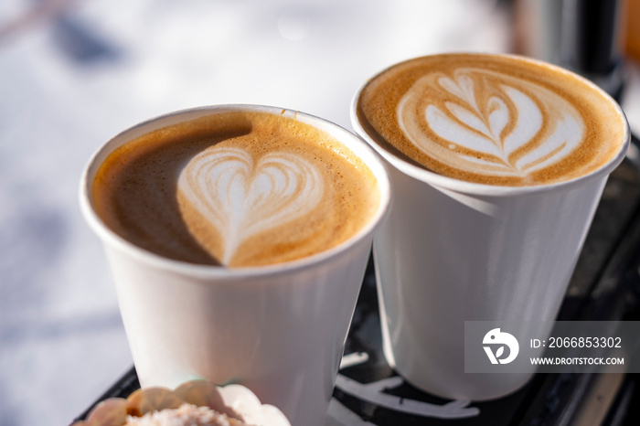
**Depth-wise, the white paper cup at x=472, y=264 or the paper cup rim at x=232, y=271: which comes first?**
paper cup rim

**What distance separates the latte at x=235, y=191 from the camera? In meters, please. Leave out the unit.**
0.29

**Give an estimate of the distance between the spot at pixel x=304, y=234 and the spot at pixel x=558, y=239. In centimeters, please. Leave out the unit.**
8

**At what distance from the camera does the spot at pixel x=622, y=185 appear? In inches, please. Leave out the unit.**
17

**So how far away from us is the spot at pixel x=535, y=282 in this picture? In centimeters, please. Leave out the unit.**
31

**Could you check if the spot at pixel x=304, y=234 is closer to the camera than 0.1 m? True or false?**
false

